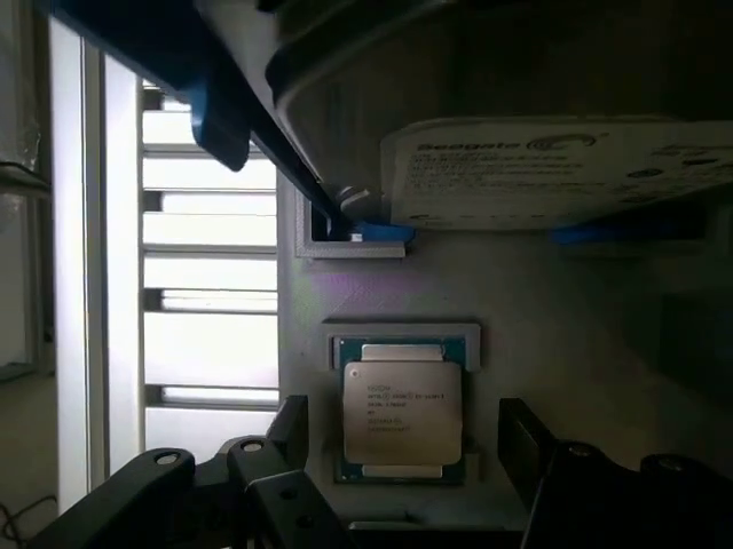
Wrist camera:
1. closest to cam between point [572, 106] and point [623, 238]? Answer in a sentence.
In the comparison between point [572, 106] and point [623, 238], the closer to the camera is point [572, 106].
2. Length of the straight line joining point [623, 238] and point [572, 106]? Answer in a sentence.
Point [572, 106] lies at a distance from point [623, 238] of about 11.8 centimetres.
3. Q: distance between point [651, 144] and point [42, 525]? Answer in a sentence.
A straight line from point [651, 144] to point [42, 525] would be 143.0 centimetres long.
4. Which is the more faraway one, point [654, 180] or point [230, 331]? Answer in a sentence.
Comparing point [654, 180] with point [230, 331], the object at greater depth is point [230, 331].
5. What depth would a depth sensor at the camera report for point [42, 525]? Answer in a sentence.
Looking through the camera, point [42, 525] is about 106.8 centimetres away.
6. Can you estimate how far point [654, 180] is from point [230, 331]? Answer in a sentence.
A string stretched from point [230, 331] to point [654, 180] would measure 15.4 centimetres.
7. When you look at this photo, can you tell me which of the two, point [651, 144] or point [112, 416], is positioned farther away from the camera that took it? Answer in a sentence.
Between point [651, 144] and point [112, 416], the object deeper in the scene is point [112, 416].
